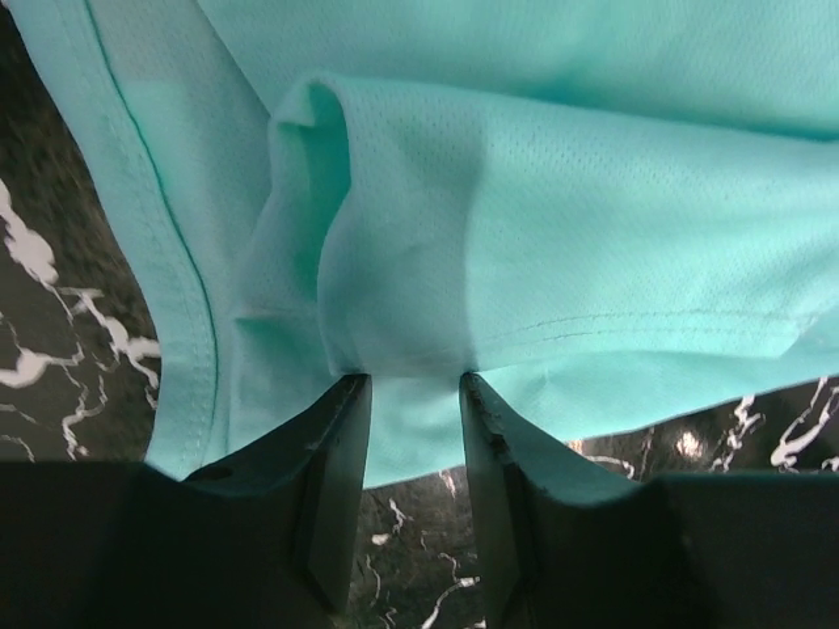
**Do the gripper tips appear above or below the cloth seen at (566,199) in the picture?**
below

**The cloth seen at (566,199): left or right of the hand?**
right

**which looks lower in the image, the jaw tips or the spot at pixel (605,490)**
the spot at pixel (605,490)

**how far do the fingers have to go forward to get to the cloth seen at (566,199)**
0.020 m

